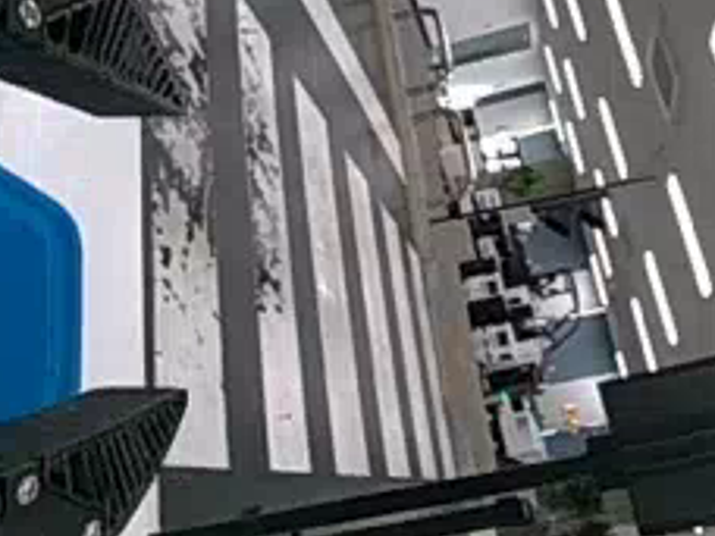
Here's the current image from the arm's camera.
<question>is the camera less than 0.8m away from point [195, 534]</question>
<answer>no</answer>
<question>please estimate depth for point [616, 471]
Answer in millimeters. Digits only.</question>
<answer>1371</answer>
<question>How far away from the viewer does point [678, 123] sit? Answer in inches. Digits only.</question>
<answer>230.7</answer>
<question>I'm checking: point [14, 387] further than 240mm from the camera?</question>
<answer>yes</answer>
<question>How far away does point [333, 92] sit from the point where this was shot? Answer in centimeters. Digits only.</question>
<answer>487.3</answer>
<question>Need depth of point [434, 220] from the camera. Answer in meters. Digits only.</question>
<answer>7.398</answer>
